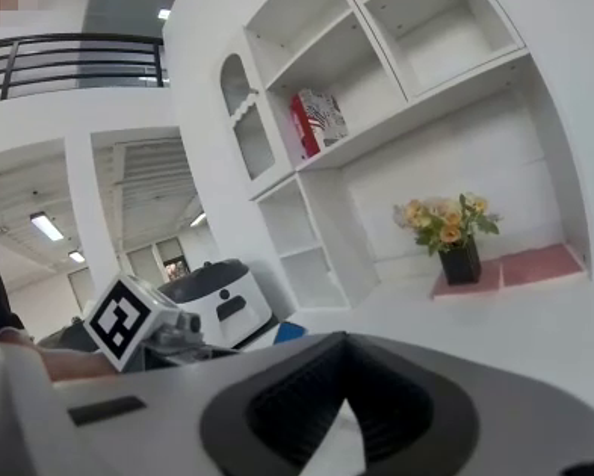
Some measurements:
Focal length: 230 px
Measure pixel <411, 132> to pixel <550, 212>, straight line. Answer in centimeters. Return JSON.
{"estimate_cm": 51.0}
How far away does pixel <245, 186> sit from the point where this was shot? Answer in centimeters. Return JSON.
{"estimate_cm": 93.9}
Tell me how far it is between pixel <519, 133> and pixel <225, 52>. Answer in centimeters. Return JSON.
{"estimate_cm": 112.1}
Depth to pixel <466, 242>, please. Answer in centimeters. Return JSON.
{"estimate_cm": 47.3}
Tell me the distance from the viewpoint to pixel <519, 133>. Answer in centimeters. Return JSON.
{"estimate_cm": 40.9}
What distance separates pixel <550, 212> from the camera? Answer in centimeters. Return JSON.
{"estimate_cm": 39.6}
